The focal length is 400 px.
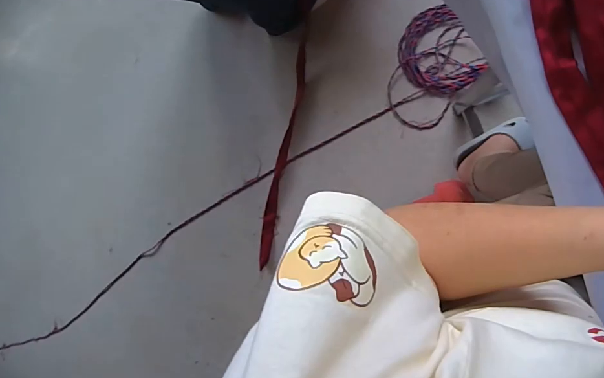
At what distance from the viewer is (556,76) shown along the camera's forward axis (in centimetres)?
27.2

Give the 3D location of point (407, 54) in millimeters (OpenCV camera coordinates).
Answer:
(277, -369, 1018)

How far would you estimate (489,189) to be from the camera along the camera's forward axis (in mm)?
734

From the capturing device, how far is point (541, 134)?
0.296m

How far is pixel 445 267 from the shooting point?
26.3 centimetres

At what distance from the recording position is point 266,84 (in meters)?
1.127

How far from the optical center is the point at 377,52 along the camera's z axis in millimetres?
1044

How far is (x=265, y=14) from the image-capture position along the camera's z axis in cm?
99.5

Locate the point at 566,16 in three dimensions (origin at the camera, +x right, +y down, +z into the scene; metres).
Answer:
(0.215, -0.149, 0.257)

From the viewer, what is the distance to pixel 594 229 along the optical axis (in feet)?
0.599

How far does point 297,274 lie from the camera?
18.0cm

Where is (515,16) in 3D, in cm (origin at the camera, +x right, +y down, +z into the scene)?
(17.4, -14.9, 27.9)

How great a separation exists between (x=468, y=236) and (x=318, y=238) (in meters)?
0.112
